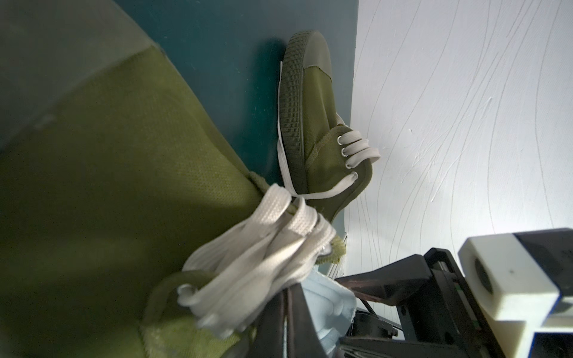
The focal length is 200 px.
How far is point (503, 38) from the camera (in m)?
0.427
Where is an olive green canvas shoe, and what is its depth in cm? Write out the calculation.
Pixel: (327, 158)
Edges: (281, 63), (348, 203)
Size in pixels = sqrt((348 - 281)^2 + (203 - 63)^2) = 155 px
Physical size: about 15.0 cm
Depth = focal length * physical size / size in pixels = 200 * 15.0 / 155 = 19.4 cm
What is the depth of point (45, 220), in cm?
6.5
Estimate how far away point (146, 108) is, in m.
0.074
